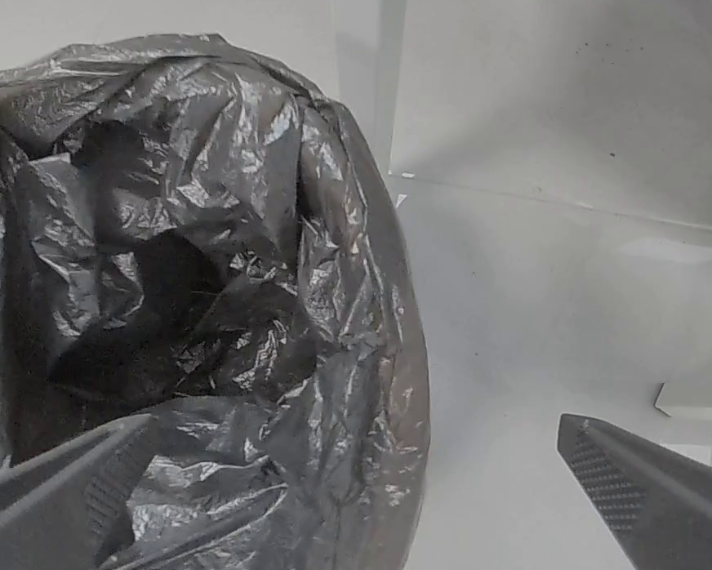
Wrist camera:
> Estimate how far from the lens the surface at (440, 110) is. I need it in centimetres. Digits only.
39.2
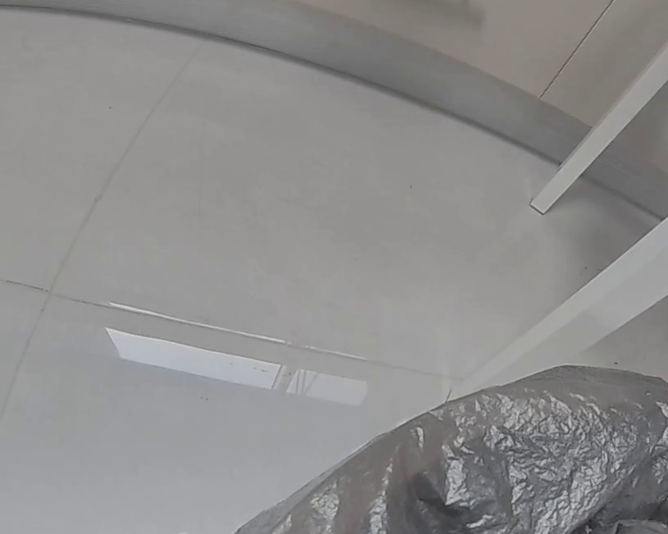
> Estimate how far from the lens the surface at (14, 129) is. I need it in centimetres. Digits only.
42.3
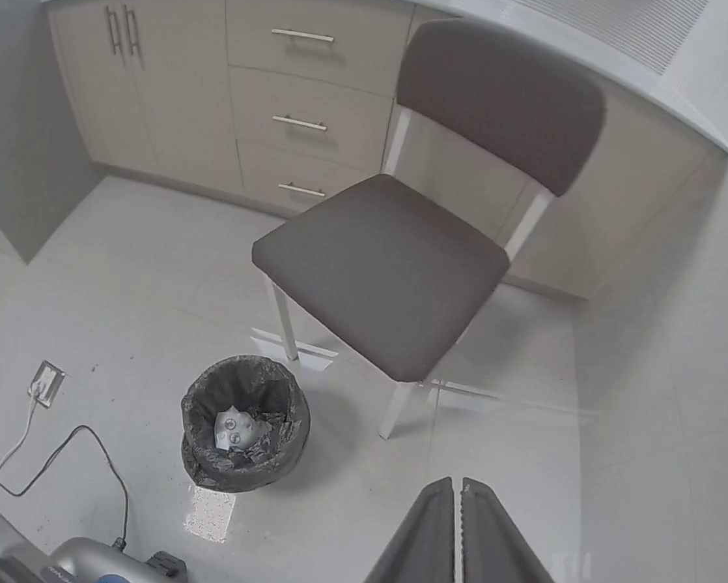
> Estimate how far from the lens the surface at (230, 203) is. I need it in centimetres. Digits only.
129.3
